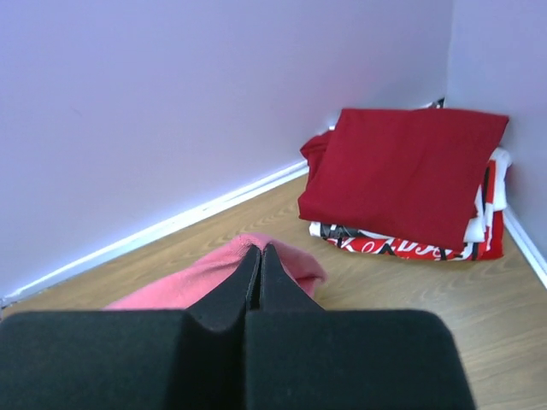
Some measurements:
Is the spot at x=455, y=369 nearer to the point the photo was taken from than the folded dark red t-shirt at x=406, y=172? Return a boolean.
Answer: true
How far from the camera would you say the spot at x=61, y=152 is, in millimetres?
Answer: 514 millimetres
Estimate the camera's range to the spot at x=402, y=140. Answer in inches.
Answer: 20.1 inches
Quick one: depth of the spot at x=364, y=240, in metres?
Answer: 0.533 metres
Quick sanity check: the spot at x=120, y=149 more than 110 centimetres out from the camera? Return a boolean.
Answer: false
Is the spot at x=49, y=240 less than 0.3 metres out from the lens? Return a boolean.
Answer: false
